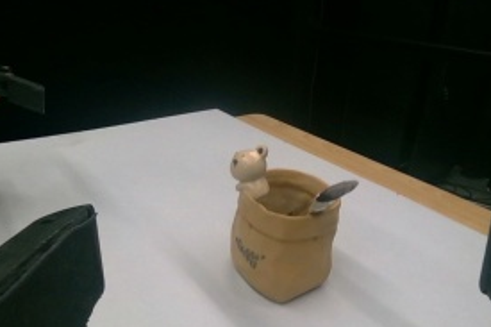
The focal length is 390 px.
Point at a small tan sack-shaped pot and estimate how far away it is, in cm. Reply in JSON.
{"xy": [284, 240], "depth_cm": 26.4}
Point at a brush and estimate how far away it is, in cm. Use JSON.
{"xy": [329, 195], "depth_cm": 23.3}
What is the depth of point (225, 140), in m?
0.60
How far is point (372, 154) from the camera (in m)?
1.67
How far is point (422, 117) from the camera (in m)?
1.50
